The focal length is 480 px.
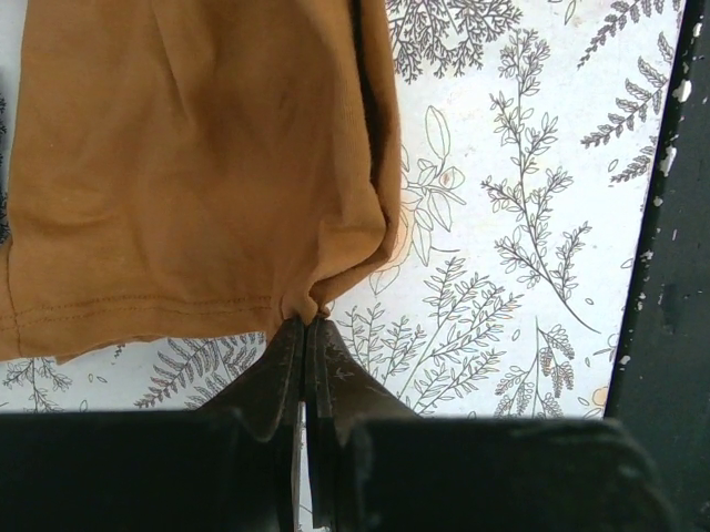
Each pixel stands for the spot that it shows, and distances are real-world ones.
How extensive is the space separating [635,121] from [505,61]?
5.6 centimetres

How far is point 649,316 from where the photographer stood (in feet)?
0.708

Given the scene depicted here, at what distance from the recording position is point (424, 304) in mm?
212

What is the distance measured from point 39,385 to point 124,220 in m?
0.112

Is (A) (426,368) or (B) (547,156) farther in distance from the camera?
(A) (426,368)

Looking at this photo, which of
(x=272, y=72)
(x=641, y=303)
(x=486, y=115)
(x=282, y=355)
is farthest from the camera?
(x=641, y=303)

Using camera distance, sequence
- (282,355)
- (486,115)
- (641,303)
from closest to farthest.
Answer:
(282,355), (486,115), (641,303)

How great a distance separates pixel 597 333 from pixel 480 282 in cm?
5.9

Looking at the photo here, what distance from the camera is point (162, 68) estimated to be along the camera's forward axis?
0.165m

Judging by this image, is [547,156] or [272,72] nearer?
[272,72]

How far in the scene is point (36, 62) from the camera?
6.45 inches

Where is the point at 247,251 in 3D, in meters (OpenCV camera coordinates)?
(-0.041, -0.006, 0.181)

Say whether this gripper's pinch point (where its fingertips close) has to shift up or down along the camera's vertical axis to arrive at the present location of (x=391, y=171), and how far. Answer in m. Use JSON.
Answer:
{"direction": "up", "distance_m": 0.051}

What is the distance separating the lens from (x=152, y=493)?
1.14 inches

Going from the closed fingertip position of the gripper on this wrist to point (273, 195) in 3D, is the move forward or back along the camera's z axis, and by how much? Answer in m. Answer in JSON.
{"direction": "forward", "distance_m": 0.026}

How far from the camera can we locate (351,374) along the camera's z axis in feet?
0.313

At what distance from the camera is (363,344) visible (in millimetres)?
218

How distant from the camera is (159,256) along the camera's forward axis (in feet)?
0.584

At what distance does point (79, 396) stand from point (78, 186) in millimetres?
113

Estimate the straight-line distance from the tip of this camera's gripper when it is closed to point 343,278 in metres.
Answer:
0.019

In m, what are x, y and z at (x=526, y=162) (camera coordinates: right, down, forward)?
(0.067, -0.041, 0.193)

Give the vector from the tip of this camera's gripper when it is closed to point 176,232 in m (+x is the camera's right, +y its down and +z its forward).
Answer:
(-0.055, -0.033, 0.029)

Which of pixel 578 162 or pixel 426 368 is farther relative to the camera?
pixel 426 368

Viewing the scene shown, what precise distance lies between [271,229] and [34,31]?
11.0 cm

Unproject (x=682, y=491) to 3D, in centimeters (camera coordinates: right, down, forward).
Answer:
(16.2, 11.2, 24.6)

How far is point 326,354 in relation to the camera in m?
0.107

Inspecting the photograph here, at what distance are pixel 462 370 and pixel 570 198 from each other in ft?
0.288
